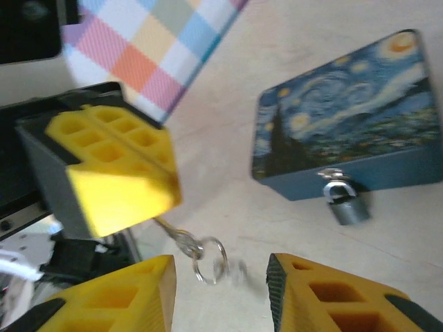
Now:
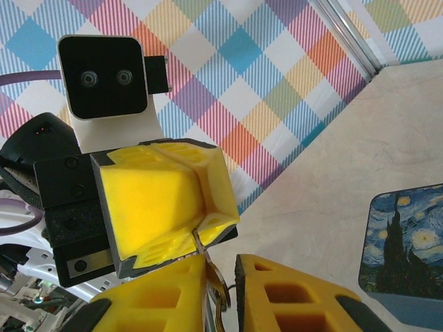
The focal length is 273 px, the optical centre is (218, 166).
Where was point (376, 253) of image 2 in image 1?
[263, 144]
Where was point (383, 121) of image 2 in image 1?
[272, 24]
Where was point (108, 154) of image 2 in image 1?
moved
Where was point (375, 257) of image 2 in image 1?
[262, 148]
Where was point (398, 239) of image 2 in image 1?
[280, 128]
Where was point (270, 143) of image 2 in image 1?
[168, 64]
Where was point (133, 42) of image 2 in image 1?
moved
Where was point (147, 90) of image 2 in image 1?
moved
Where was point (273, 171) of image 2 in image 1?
[176, 93]
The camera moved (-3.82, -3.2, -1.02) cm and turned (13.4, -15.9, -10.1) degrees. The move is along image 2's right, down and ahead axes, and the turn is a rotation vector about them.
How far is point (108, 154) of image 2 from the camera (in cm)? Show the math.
In image 1: it moved, so can't triangulate
Estimated depth: about 12.2 cm
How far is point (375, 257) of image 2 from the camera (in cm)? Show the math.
In image 1: (262, 148)
Lens distortion: small
Corrected for the turn = (262, 148) rotated by (-13.4, 15.9, 10.1) degrees = (344, 230)
Parallax in x = 344 - 375 = -31 px
Pixels from centre = 344 - 218 = 126 px
Depth = (focal length * move right - pixels from centre * move ahead) / parallax = (273 * (-3.82) - 126 * (-1.02)) / (-31) = (-1042.86 - (-128.52)) / (-31) = -914.34 / (-31) = 29.5 cm
